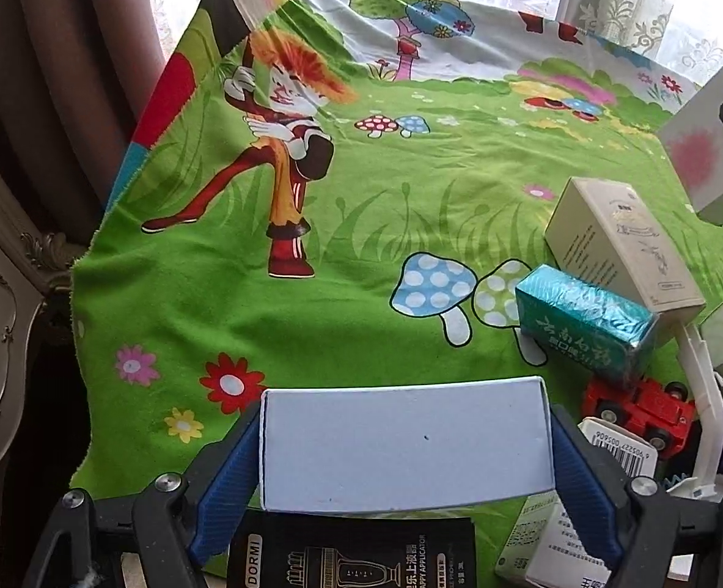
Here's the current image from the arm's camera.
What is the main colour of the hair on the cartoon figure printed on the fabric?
The cartoon figure's hair is orange.
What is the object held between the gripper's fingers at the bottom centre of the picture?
It is a plain, pale rectangular box.
What's the depth of the beige carton at column 620, row 241 in this frame? Roughly is fine.
0.16 meters
Could you estimate how far the black DORMI box at column 353, row 568 is from the camera? Roughly is fine.
0.10 meters
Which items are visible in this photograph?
The photograph shows several boxes, a red toy vehicle, a printed cloth, curtains and a gripper.
